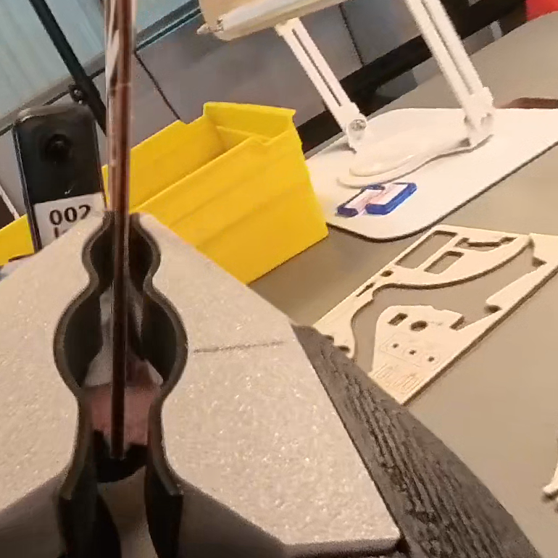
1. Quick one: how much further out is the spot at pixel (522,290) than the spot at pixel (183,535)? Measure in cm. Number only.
26.3
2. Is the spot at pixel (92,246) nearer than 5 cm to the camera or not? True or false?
False
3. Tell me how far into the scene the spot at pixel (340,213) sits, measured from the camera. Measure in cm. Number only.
48.5
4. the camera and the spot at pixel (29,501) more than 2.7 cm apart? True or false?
True
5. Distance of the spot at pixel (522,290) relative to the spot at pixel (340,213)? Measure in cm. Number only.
17.7
